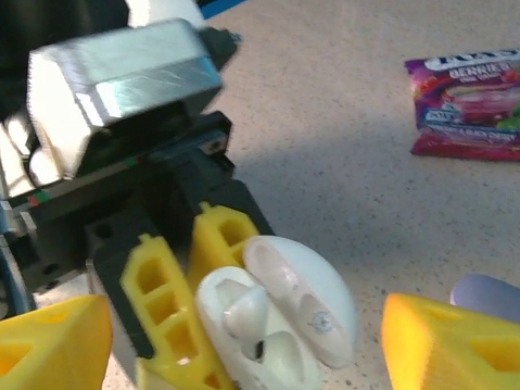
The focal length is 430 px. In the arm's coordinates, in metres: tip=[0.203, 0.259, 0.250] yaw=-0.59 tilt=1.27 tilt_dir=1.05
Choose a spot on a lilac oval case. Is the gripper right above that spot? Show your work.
Lilac oval case: pixel (478, 292)
Spot straight below the gripper: (273, 381)
Offset right in the image ≈ 0.124 m
Offset up in the image ≈ 0.105 m
Image right, in the arm's axes = (cos(yaw), sin(yaw)) = (cos(-0.59), sin(-0.59)) = (0.831, -0.556)
Image up, in the arm's axes = (-sin(yaw), cos(yaw)) = (0.556, 0.831)
Move = offset right * image right + offset up * image up = 0.124 * (0.831, -0.556) + 0.105 * (0.556, 0.831) = (0.161, 0.018) m
New position = tip + move = (0.203, 0.259) + (0.161, 0.018) = (0.364, 0.277) m
Length of the move = sqrt(0.161^2 + 0.018^2) = 0.162 m
Lined up (within 0.02 m)? 0.162 >= 0.02, so no
